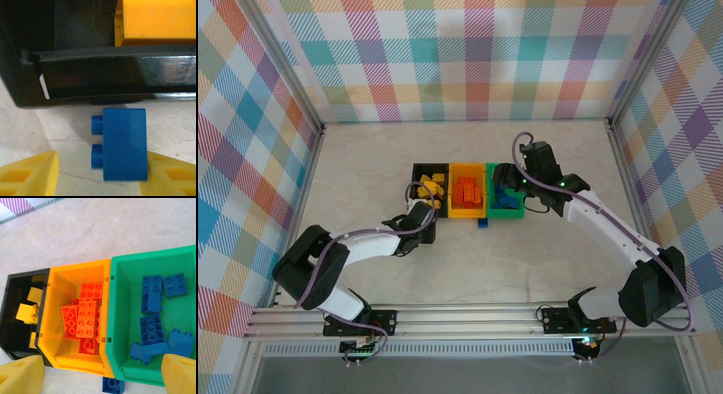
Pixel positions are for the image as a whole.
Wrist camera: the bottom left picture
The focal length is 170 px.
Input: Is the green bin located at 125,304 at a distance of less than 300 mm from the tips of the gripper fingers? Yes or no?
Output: yes
